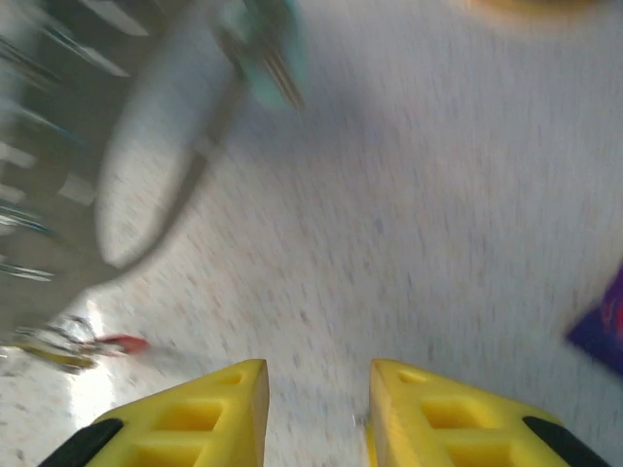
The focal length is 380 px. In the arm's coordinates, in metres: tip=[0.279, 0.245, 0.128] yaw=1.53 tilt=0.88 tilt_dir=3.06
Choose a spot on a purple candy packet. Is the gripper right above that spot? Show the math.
Purple candy packet: at (598, 333)
Going straight down, the gripper lands at: (309, 395)
Gap right in the picture: about 0.156 m
Gap up in the picture: about 0.028 m
Picture right, in the arm's axes = (cos(yaw), sin(yaw)) = (cos(1.53), sin(1.53)) = (0.041, 0.999)
Picture up, in the arm's axes = (-sin(yaw), cos(yaw)) = (-0.999, 0.041)
Move = gap right * picture right + gap up * picture up = 0.156 * (0.041, 0.999) + 0.028 * (-0.999, 0.041) = (-0.022, 0.157) m
Goal = tip + move = (0.279, 0.245) + (-0.022, 0.157) = (0.257, 0.402) m
Length of the move = sqrt((-0.022)^2 + 0.157^2) = 0.159 m
Lined up (within 0.02 m)? 0.159 >= 0.02, so no
